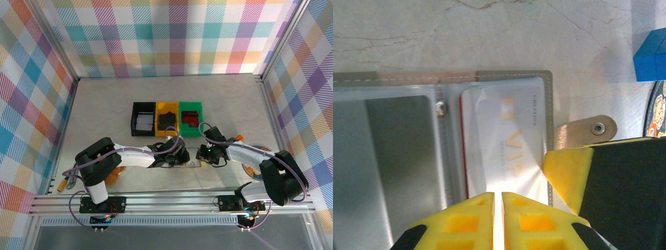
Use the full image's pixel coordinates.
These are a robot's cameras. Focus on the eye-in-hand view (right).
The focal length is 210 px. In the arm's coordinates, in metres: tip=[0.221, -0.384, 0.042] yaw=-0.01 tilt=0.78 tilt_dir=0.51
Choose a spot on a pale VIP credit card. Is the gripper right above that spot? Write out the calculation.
Pale VIP credit card: at (504, 140)
Where the gripper would land: (473, 189)
Error right in the image ≈ 0.021 m
Error up in the image ≈ 0.023 m
Image right, in the arm's axes = (cos(yaw), sin(yaw)) = (cos(-0.01), sin(-0.01)) = (1.000, -0.010)
Image up, in the arm's axes = (-sin(yaw), cos(yaw)) = (0.010, 1.000)
Move = error right × image right + error up × image up = 0.021 × (1.000, -0.010) + 0.023 × (0.010, 1.000) = (0.021, 0.023) m
New position = tip + move = (0.221, -0.384) + (0.021, 0.023) = (0.242, -0.361) m
Distance to move = √(0.021² + 0.023²) = 0.031 m
Lined up (within 0.02 m)? 0.031 ≥ 0.02, so no
